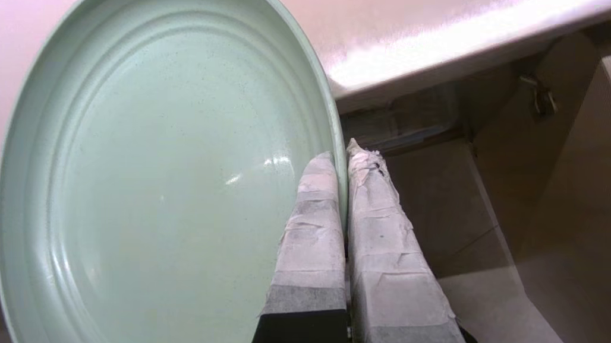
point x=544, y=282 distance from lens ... 0.63 m
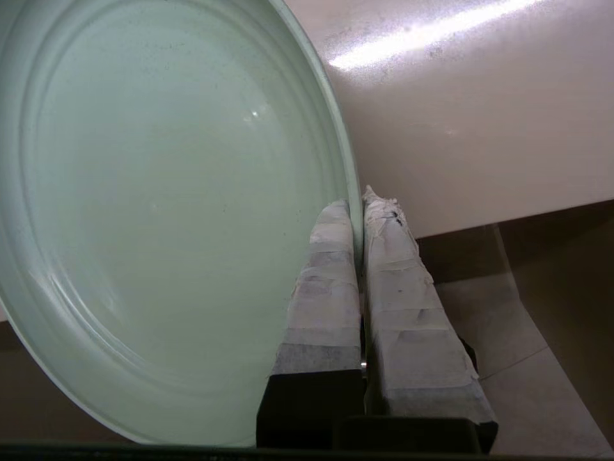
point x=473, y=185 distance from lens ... 0.22 m
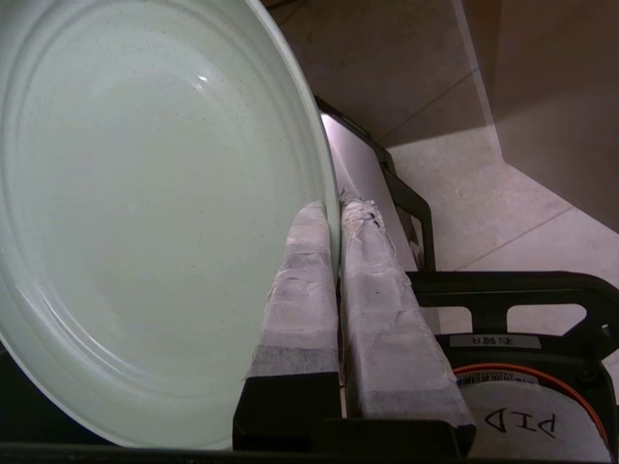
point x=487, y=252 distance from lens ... 0.92 m
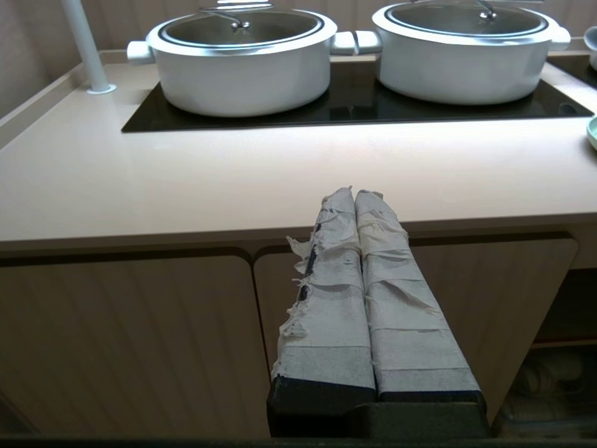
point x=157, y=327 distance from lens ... 0.56 m
